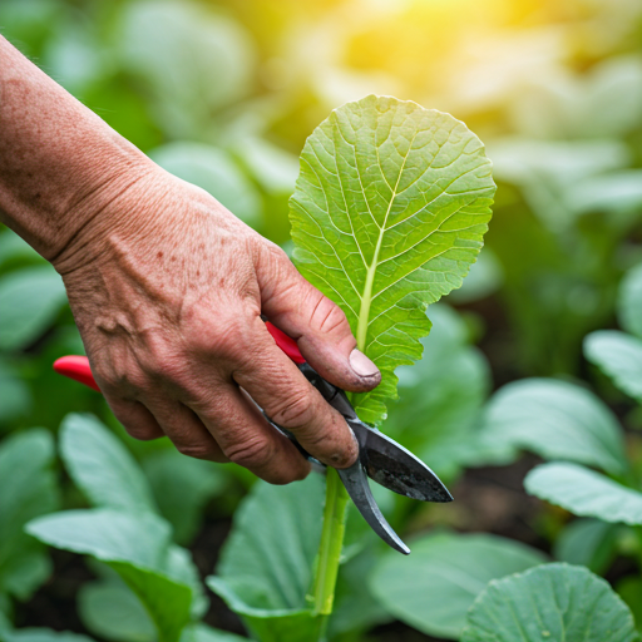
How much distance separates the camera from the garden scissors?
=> Looks like 46.8 centimeters.
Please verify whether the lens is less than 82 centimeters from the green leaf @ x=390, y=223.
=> Yes.
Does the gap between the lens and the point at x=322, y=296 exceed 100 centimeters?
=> No.
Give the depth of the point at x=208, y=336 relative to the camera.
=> I'd say 43.7 centimeters.
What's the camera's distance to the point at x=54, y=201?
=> Roughly 46.0 centimeters.
